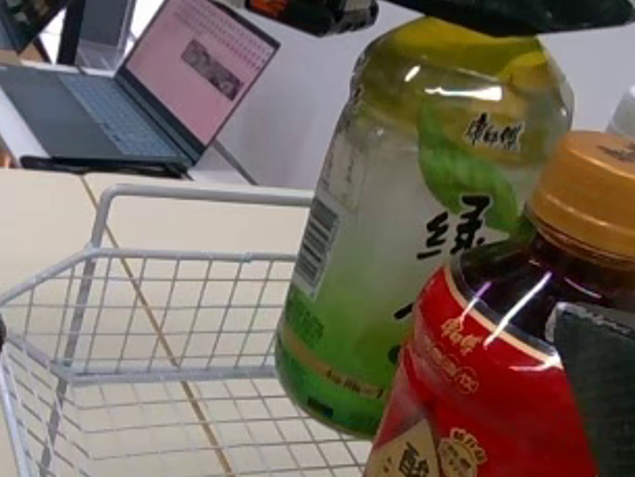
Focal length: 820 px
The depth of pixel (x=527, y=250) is 19 cm.
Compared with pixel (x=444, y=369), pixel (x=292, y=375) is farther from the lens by 10 cm.
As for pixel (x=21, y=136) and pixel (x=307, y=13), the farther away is pixel (x=21, y=136).
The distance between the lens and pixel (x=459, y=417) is 18 cm.
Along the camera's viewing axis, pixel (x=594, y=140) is 18 cm out.
